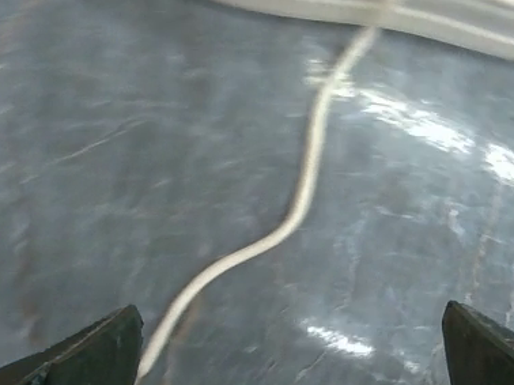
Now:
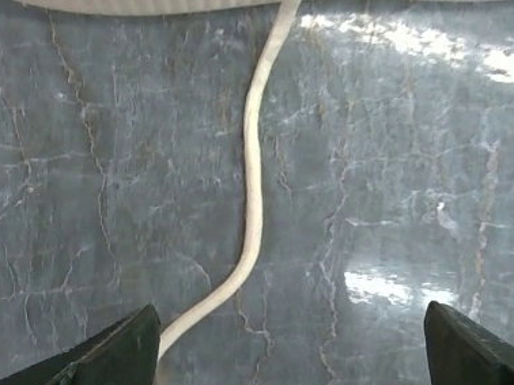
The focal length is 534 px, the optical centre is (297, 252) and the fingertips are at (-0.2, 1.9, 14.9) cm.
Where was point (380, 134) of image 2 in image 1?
[416, 144]
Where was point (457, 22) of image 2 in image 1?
[492, 72]
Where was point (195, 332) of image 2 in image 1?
[234, 273]
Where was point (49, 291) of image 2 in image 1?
[124, 211]
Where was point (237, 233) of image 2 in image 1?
[287, 198]
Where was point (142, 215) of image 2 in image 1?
[215, 165]
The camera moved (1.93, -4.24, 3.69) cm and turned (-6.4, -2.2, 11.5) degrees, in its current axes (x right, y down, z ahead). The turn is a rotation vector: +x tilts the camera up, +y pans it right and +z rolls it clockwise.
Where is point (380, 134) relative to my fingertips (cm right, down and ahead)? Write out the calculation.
Match in image 1: (416, 144)
Lens distortion: small
With the camera's turn undone = (416, 144) rotated by (6.4, 2.2, -11.5) degrees = (411, 54)
Disparity in y = 54 - 134 = -80 px
Pixels from centre = 54 - 252 = -198 px
Depth = (focal length × move down - pixels from centre × move ahead) / disparity = (534 × (-4.24) - (-198) × 3.69) / (-80) = (-2264.16 - (-730.62)) / (-80) = -1533.54 / (-80) = 19.2 cm
Right of the camera = (x - centre x) × depth / focal length = (380 - 297) × 19.2 / 534 = 3.0 cm
Down from the camera = (y - centre y) × depth / focal length = (134 - 252) × 19.2 / 534 = -4.2 cm
From the fingertips = (right, down, depth) - fingertips = (3.0, -4.2, 19.2) - (-0.2, 1.9, 14.9) = (3.2, -6.1, 4.3) cm
Between the fingers? no
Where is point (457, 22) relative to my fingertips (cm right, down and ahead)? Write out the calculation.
Match in image 1: (492, 72)
Lens distortion: small
With the camera's turn undone = (492, 72) rotated by (6.4, 2.2, -11.5) degrees = (477, -41)
Disparity in y = -41 - 22 = -63 px
Pixels from centre = -41 - 252 = -293 px
Depth = (focal length × move down - pixels from centre × move ahead) / disparity = (534 × (-4.24) - (-293) × 3.69) / (-63) = (-2264.16 - (-1081.17)) / (-63) = -1182.99 / (-63) = 18.8 cm
Right of the camera = (x - centre x) × depth / focal length = (457 - 297) × 18.8 / 534 = 5.6 cm
Down from the camera = (y - centre y) × depth / focal length = (22 - 252) × 18.8 / 534 = -8.1 cm
From the fingertips = (right, down, depth) - fingertips = (5.6, -8.1, 18.8) - (-0.2, 1.9, 14.9) = (5.8, -10.0, 3.9) cm
Between the fingers? no
